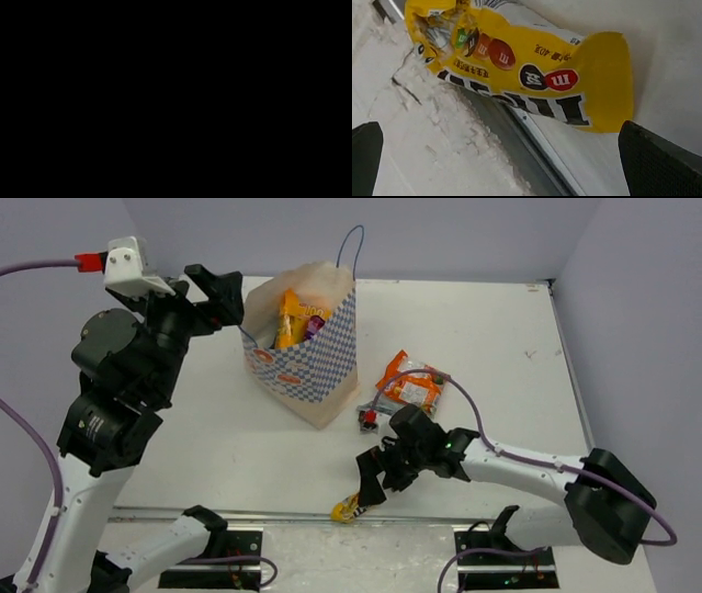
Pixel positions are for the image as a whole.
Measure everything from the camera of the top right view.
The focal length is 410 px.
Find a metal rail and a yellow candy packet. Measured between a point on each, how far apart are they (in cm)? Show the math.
Metal rail: pixel (556, 189), depth ≈ 21.0 cm
Yellow candy packet: pixel (514, 67), depth ≈ 15.8 cm
Gap in the image plane ≈ 6.6 cm
Depth gap = 21.0 − 15.8 = 5.2 cm
Total distance = √(gap in the image plane² + depth gap²) = √(6.6² + 5.2²) = 8.4 cm
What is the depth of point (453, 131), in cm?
23.1
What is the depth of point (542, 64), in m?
0.149
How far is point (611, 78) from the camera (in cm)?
14.5
